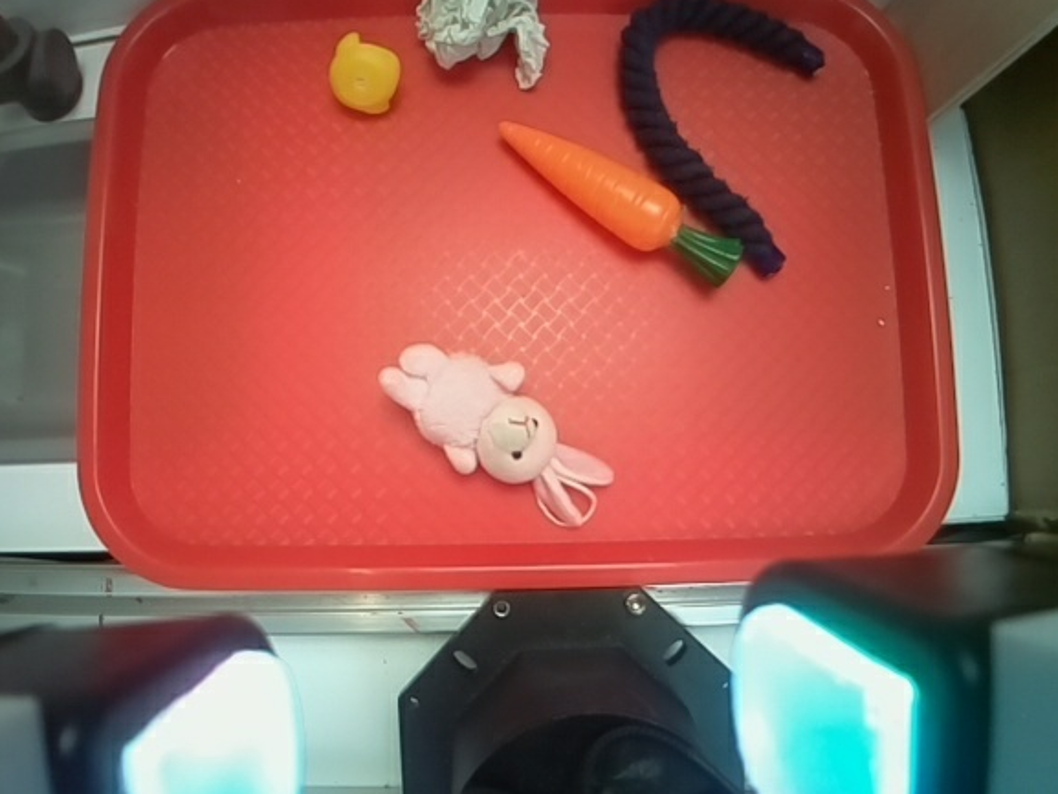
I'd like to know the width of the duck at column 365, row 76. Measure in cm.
3.3 cm
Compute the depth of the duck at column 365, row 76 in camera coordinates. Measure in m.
0.271 m
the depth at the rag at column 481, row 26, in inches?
10.3 in
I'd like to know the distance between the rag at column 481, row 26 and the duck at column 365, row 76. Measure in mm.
57 mm
